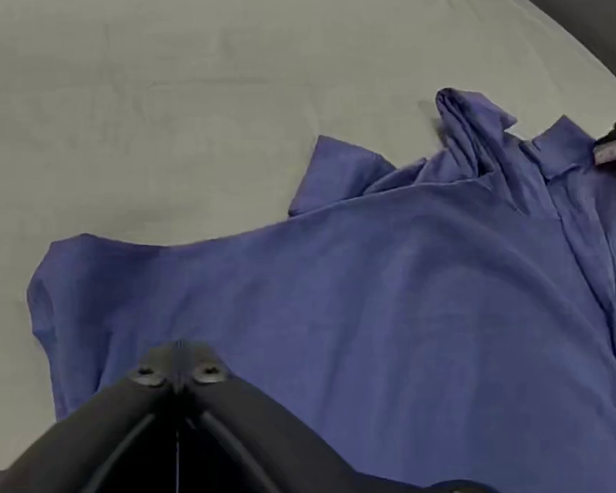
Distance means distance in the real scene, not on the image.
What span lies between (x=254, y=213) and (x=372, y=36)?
1.456 feet

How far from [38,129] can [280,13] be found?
0.432 meters

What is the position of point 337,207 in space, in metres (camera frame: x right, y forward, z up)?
(0.025, 0.349, 0.032)

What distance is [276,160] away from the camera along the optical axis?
38.6 cm

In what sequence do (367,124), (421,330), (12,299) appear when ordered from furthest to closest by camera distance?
(367,124)
(421,330)
(12,299)

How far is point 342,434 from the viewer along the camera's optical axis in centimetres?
23.4

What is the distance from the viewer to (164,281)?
0.895 feet

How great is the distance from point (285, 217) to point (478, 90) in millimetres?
460

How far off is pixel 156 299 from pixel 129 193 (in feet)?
0.339

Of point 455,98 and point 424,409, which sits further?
point 455,98

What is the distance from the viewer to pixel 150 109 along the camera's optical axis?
37.6cm

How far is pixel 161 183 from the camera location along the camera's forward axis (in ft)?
1.079

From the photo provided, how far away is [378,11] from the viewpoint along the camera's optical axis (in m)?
0.698

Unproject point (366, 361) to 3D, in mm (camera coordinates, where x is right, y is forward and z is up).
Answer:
(44, 295, -82)

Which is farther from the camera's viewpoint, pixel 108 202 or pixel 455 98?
pixel 455 98

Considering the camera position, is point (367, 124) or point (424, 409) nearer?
point (424, 409)

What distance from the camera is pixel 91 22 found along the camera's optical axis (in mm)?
440

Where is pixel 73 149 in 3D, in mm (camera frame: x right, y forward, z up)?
(-208, 318, 84)

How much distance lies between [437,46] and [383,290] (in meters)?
0.545

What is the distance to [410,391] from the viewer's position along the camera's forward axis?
0.295 meters

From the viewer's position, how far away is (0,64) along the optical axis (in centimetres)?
34.6

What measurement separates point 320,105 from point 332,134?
0.169 ft

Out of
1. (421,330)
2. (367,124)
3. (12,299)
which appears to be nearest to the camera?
(12,299)
